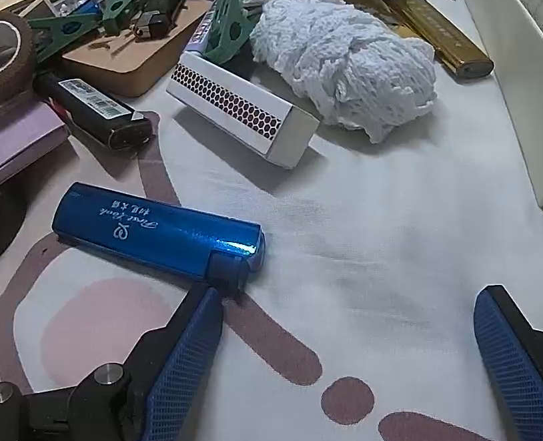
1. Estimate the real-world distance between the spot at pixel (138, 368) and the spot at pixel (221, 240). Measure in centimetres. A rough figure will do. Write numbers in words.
Five centimetres.
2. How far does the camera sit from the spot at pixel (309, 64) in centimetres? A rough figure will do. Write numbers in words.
Fourteen centimetres.
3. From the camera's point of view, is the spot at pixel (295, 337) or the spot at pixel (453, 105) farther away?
The spot at pixel (453, 105).
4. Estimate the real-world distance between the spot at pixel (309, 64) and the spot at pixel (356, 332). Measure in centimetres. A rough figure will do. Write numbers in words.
Nine centimetres.
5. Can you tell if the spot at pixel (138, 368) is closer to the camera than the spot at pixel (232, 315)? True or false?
True.
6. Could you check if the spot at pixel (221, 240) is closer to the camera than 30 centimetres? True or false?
True.
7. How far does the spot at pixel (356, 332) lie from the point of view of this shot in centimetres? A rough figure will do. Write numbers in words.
Eleven centimetres.
